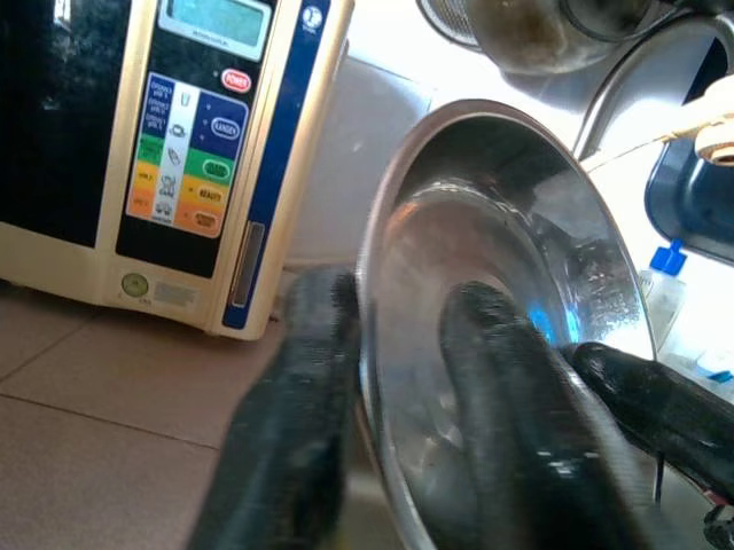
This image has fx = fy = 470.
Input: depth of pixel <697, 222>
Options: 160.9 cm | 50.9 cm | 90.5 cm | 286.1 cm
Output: 50.9 cm
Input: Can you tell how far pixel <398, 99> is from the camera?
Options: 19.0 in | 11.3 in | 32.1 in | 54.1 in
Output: 19.0 in
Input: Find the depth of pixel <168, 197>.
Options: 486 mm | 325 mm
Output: 325 mm
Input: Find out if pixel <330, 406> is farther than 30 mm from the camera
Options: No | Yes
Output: Yes
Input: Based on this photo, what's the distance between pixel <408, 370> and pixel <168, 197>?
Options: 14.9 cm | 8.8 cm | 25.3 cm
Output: 25.3 cm
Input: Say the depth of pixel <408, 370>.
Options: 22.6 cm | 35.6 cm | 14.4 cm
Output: 14.4 cm
